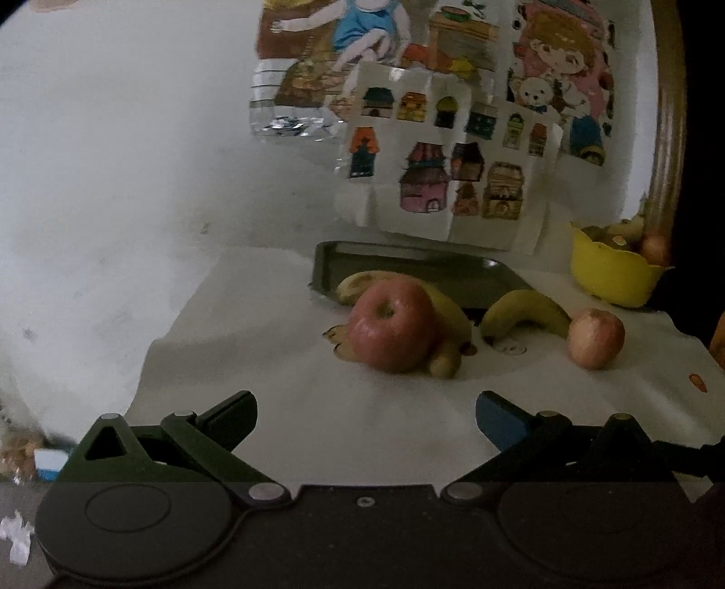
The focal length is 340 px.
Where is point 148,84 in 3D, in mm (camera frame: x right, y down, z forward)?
(-343, -358, 363)

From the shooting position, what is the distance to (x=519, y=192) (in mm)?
522

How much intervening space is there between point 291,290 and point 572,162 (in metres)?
0.552

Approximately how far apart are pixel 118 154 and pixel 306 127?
1.056 ft

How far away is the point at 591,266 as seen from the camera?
1.533 feet

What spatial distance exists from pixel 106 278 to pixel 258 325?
421mm

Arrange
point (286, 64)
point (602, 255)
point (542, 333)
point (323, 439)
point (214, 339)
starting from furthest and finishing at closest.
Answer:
1. point (602, 255)
2. point (286, 64)
3. point (542, 333)
4. point (214, 339)
5. point (323, 439)

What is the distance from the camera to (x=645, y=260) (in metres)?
0.382

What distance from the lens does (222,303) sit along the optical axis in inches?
13.40

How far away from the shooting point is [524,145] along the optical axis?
487 millimetres

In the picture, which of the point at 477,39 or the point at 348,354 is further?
the point at 477,39

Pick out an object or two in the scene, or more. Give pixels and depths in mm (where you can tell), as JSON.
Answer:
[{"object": "scuffed white wall", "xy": [127, 181], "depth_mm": 427}, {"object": "dark metal tray", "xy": [431, 272]}]

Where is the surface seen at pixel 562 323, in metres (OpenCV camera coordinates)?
(0.226, 0.013, 0.346)

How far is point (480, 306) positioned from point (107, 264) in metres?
0.610

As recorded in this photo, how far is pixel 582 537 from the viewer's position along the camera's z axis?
3.9 centimetres

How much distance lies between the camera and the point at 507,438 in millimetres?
108

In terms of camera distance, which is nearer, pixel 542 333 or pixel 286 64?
pixel 542 333

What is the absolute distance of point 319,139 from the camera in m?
0.454
